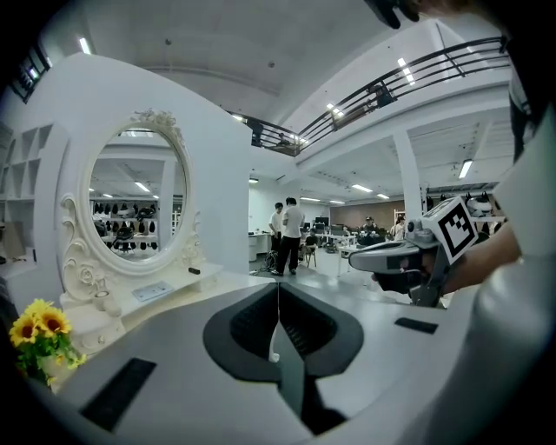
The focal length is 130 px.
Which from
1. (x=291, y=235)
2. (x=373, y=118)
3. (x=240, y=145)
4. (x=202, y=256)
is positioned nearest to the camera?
(x=202, y=256)

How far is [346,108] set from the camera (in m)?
2.12

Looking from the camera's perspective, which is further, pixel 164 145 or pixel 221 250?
pixel 221 250

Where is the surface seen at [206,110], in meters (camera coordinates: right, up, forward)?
(-0.607, 0.936, 0.837)

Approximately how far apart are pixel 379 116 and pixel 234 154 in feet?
7.25

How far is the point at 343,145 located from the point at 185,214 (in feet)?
8.70

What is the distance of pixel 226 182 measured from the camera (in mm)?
913

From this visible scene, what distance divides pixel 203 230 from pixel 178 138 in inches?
20.17

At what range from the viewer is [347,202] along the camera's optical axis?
535.5cm

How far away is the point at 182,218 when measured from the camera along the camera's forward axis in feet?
1.89

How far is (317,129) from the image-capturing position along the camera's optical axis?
10.102 feet

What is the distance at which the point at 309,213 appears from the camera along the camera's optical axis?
513.8 cm

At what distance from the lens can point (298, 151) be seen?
133.78 inches

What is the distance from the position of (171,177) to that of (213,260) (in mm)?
536

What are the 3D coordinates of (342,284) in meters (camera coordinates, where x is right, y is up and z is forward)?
(1.185, -1.167, 2.127)

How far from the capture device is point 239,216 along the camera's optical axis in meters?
1.03

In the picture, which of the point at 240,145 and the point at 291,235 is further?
the point at 291,235
